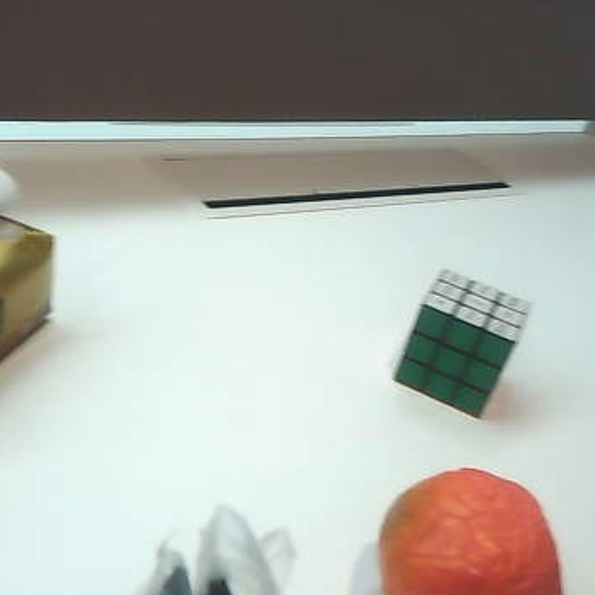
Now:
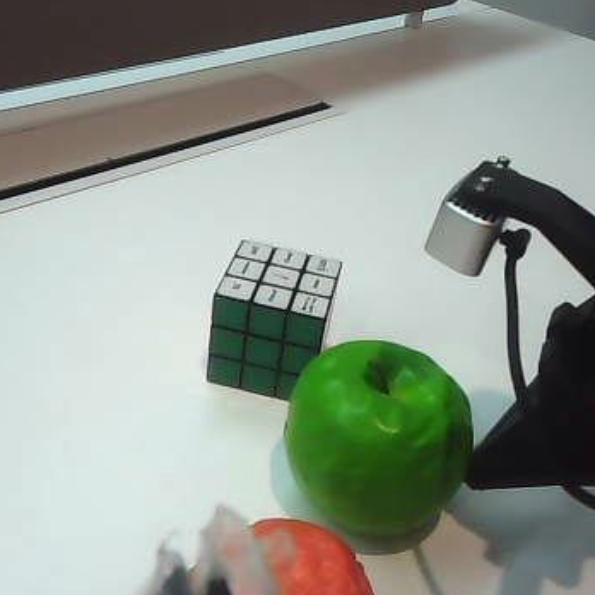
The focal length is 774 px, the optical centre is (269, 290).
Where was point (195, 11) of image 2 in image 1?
[404, 84]
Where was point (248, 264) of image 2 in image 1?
[449, 287]
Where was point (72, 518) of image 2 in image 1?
[283, 453]
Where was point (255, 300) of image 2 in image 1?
[455, 315]
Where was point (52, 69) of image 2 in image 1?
[277, 112]
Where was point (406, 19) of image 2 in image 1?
[585, 126]
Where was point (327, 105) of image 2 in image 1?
[506, 184]
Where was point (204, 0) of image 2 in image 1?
[413, 77]
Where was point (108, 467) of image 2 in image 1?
[312, 424]
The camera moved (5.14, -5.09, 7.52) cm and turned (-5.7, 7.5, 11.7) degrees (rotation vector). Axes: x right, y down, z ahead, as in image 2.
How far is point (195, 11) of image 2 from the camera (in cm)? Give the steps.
Match in image 1: (404, 84)
Lens distortion: small
Without the rotation = (404, 84) rotated by (5.7, -7.5, -11.7) degrees = (251, -11)
Disparity in x = 251 - 195 = 56 px
Pixels from centre = 251 - 269 = -18 px
Depth = (focal length * move right - pixels from centre * move ahead) / disparity = (774 * 5.14 - (-18) * 7.52) / 56 = (3978.36 - (-135.36)) / 56 = 4113.72 / 56 = 73.5 cm
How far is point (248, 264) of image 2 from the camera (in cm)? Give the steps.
Match in image 1: (449, 287)
Lens distortion: small
Without the rotation = (449, 287) rotated by (5.7, -7.5, -11.7) degrees = (334, 185)
Disparity in x = 334 - 248 = 86 px
Pixels from centre = 334 - 269 = 65 px
Depth = (focal length * move right - pixels from centre * move ahead) / disparity = (774 * 5.14 - 65 * 7.52) / 86 = (3978.36 - 488.8) / 86 = 3489.56 / 86 = 40.6 cm
